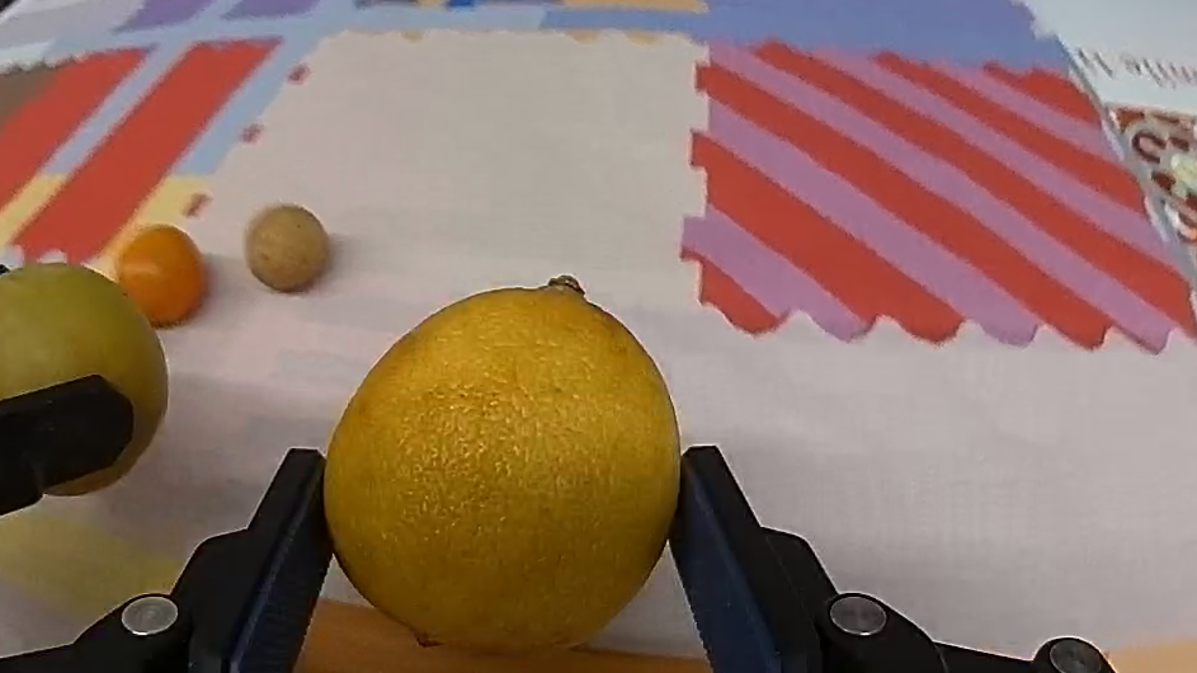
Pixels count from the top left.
Input: Is the breadth of the yellow citrus fruit smaller than 40mm?
Output: No.
Input: depth from camera for the yellow citrus fruit
Output: 94mm.
